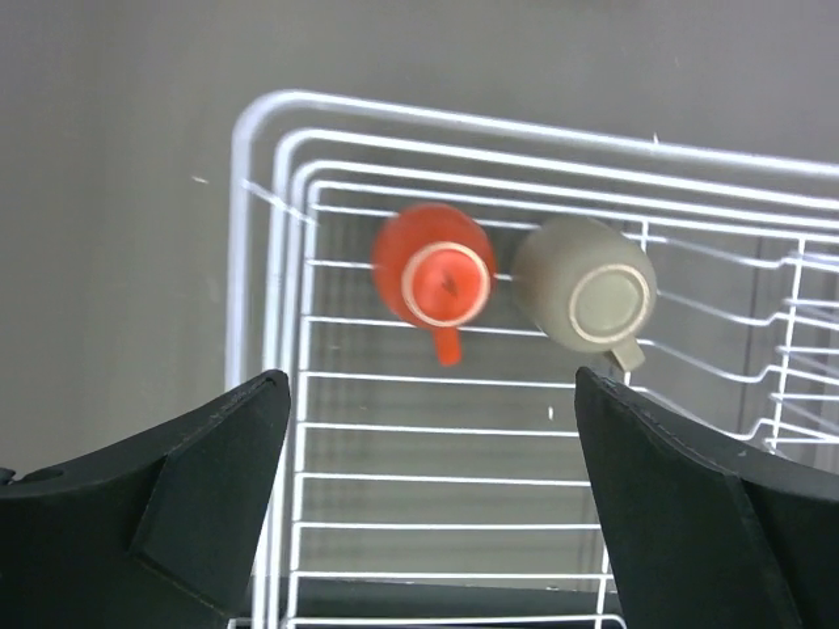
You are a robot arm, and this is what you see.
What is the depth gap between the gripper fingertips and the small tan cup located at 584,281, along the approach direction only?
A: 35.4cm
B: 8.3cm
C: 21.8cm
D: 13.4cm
B
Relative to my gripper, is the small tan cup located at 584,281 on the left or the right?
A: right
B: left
A
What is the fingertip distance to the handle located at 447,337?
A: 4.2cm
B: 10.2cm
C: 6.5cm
B
